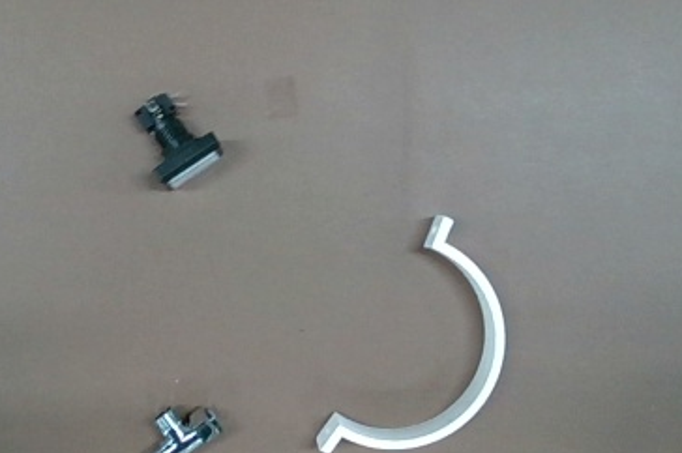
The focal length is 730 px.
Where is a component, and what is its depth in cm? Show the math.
Position in the image: (188, 154)
Opposite edges: (146, 103), (198, 172)
Apparent size = √((198 − 146)² + (172 − 103)²) = 86 px
Physical size ≈ 6.3 cm
Depth = focal length × physical size / apparent size = 730 × 6.3 / 86 = 53.5 cm
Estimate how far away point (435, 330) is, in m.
0.548
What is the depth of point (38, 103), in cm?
52.9
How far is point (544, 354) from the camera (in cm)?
55.2
